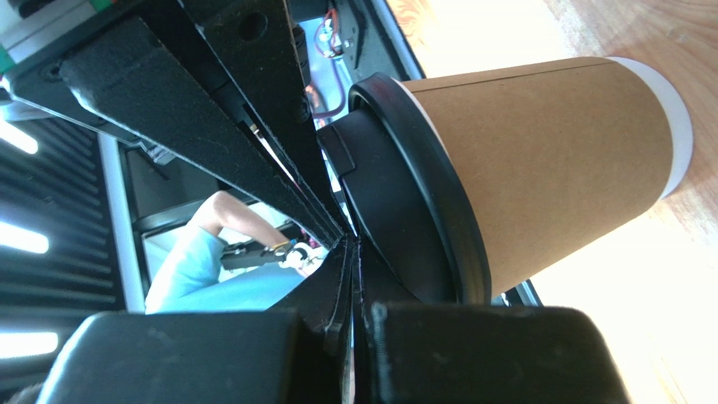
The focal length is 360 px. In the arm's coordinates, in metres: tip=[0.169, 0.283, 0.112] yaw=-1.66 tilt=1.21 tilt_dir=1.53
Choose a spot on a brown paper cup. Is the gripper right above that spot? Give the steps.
Brown paper cup: pixel (564, 132)
Spot straight below the gripper: (565, 170)
Gap right in the picture ≈ 0.022 m
Gap up in the picture ≈ 0.059 m
Picture right, in the arm's axes = (cos(yaw), sin(yaw)) = (cos(-1.66), sin(-1.66)) = (-0.089, -0.996)
Picture up, in the arm's axes = (-sin(yaw), cos(yaw)) = (0.996, -0.089)
Move = gap right × picture right + gap up × picture up = 0.022 × (-0.089, -0.996) + 0.059 × (0.996, -0.089) = (0.057, -0.027) m
New position = tip + move = (0.169, 0.283) + (0.057, -0.027) = (0.226, 0.256) m
Length of the move = √(0.057² + (-0.027)²) = 0.063 m
Lined up (within 0.02 m)? 0.063 ≥ 0.02, so no
